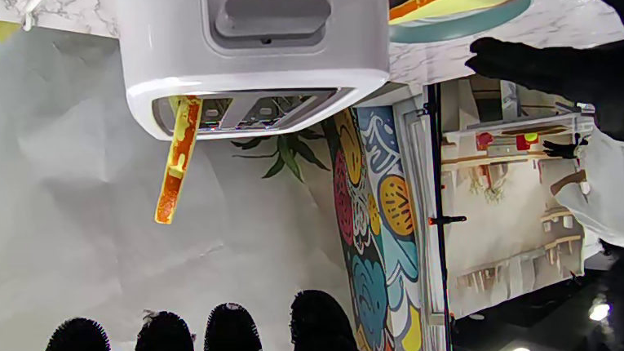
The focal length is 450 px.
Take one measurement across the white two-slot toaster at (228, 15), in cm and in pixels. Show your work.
True size ≈ 12.4 cm
Endpoints: (118, 20), (387, 10)
Size in the image = sqrt((387 - 118)^2 + (20 - 10)^2) = 269 px
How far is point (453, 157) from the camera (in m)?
2.715
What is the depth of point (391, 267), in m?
1.294
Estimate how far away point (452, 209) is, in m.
2.749
